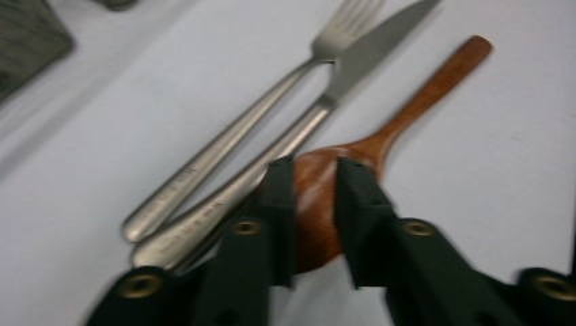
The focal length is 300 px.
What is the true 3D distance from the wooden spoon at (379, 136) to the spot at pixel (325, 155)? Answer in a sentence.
The real-world distance between the wooden spoon at (379, 136) and the spot at pixel (325, 155) is approximately 39 millimeters.
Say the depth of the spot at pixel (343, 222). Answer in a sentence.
The spot at pixel (343, 222) has a depth from the camera of 88 millimeters.
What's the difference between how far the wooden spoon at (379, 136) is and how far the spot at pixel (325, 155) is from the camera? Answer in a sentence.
The range offset of the wooden spoon at (379, 136) beyond the spot at pixel (325, 155) is 24 millimeters.
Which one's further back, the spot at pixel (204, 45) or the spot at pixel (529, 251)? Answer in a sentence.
In terms of distance to the camera, between the spot at pixel (204, 45) and the spot at pixel (529, 251) the larger belongs to the spot at pixel (204, 45).
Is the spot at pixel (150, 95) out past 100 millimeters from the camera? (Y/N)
Y
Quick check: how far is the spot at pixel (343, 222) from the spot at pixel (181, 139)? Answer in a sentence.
The Euclidean distance from the spot at pixel (343, 222) to the spot at pixel (181, 139) measures 89 millimeters.
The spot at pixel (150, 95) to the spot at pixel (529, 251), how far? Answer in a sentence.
Between the spot at pixel (150, 95) and the spot at pixel (529, 251), the distance is 189 millimeters.
